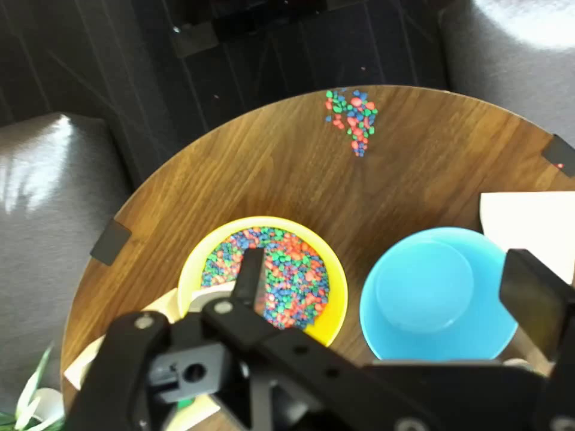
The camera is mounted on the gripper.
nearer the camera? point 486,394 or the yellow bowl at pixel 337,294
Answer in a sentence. Of the yellow bowl at pixel 337,294 and point 486,394, the one nearer the lens is point 486,394.
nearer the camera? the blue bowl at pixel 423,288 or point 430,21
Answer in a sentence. Of point 430,21 and the blue bowl at pixel 423,288, the one nearer the lens is the blue bowl at pixel 423,288.
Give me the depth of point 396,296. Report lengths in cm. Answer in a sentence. Point 396,296 sits 51.9 centimeters from the camera.
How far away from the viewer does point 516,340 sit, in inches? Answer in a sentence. Along the camera's viewing axis, point 516,340 is 21.2 inches out.
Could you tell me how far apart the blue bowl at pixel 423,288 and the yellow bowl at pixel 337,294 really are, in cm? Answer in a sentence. A straight line from the blue bowl at pixel 423,288 to the yellow bowl at pixel 337,294 would be 12.2 centimeters long.
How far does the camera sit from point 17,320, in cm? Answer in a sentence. From the viewpoint of this photo, point 17,320 is 119.9 centimeters away.
